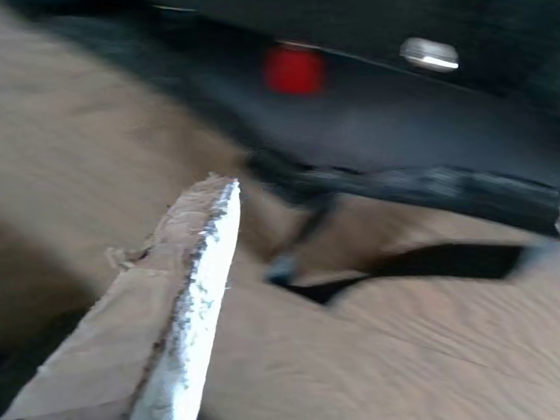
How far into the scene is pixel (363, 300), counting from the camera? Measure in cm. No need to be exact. 36cm
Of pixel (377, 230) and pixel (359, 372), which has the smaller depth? Pixel (377, 230)
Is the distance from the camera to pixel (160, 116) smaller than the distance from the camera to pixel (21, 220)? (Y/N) Y
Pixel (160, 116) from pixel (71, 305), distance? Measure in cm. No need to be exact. 22cm
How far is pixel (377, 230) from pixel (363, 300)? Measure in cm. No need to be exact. 6cm
